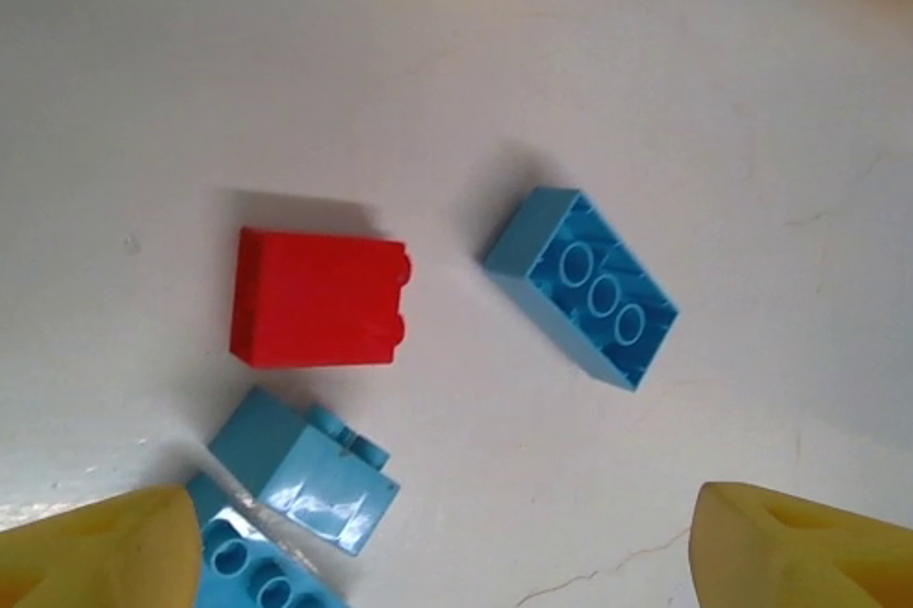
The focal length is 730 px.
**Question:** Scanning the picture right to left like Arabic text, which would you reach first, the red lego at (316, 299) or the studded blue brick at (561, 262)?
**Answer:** the studded blue brick

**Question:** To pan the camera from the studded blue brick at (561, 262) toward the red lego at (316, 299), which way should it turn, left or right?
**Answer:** left

